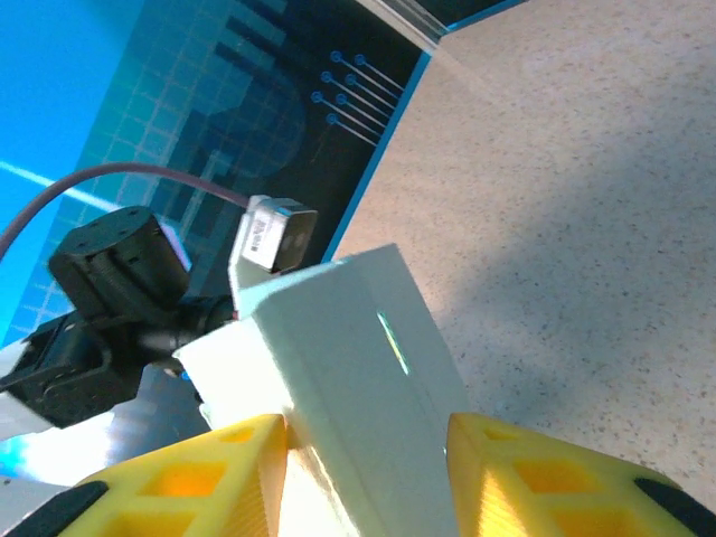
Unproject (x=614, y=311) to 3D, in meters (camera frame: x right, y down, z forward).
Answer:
(0.171, 0.026, 0.292)

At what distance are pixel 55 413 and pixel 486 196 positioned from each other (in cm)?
42.0

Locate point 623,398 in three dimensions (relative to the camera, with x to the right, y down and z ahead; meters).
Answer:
(0.162, 0.077, 0.266)

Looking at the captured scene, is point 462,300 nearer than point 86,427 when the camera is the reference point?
Yes

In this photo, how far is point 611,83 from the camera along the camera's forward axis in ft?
1.211

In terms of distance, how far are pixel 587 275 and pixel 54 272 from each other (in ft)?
1.192

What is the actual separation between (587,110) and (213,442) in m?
0.417

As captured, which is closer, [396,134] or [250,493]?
[250,493]

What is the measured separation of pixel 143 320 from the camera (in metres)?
0.294

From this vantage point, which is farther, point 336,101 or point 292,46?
point 336,101

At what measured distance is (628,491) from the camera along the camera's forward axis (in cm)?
5.9

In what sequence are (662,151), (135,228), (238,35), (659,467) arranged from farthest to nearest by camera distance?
(238,35) → (662,151) → (135,228) → (659,467)

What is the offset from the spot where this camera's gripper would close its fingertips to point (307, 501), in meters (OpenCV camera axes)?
(-0.014, 0.018, 0.008)

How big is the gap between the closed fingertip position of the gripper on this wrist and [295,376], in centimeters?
2.0

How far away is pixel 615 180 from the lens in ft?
1.080

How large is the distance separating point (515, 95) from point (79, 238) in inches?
17.38

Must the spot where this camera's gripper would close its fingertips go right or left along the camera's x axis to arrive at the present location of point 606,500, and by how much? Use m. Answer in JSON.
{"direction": "right", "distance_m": 0.032}

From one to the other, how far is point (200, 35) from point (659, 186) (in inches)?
25.32

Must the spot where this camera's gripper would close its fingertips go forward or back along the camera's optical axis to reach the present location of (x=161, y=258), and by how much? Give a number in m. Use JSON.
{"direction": "forward", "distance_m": 0.194}

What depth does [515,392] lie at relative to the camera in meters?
0.335

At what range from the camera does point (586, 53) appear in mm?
409

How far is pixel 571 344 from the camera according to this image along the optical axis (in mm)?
310

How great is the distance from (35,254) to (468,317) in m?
0.642

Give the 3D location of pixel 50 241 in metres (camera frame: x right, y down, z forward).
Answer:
(-0.467, -0.048, 0.655)

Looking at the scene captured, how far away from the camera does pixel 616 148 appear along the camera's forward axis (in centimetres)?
34.0

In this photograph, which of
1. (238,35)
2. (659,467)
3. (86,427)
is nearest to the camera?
(659,467)

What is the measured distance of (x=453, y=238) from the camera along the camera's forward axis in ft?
1.565
